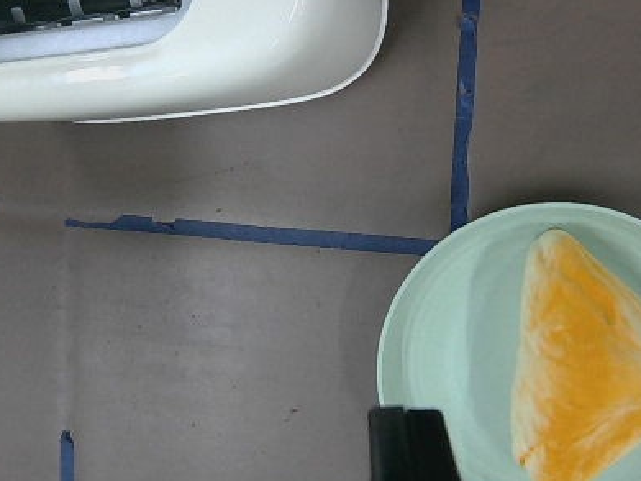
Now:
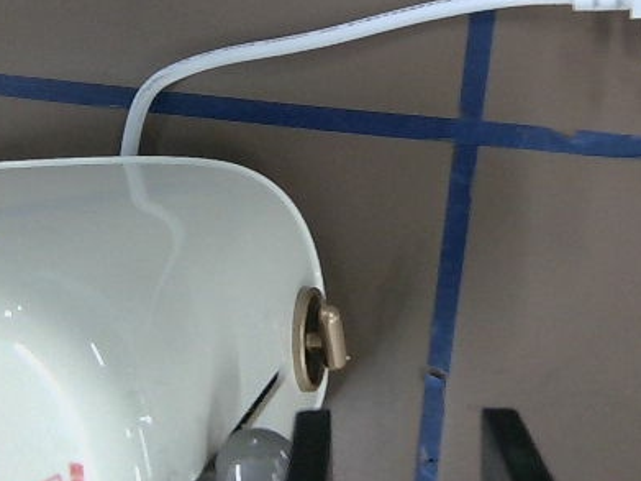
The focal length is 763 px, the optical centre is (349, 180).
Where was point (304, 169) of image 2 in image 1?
out of view
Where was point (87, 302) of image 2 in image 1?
out of view
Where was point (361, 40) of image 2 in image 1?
out of view
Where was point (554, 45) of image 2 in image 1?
out of view
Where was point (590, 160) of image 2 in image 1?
out of view
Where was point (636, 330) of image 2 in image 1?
out of view
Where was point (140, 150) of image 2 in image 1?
out of view
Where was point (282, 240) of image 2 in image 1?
out of view
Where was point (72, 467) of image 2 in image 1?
out of view
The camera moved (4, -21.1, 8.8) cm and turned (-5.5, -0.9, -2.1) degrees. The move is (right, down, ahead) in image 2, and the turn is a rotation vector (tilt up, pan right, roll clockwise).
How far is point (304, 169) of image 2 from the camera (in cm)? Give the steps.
Match in image 1: out of view, so can't triangulate
Estimated depth ≈ 32.4 cm
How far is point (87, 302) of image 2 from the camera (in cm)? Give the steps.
Match in image 1: out of view, so can't triangulate
Estimated depth ≈ 18.5 cm
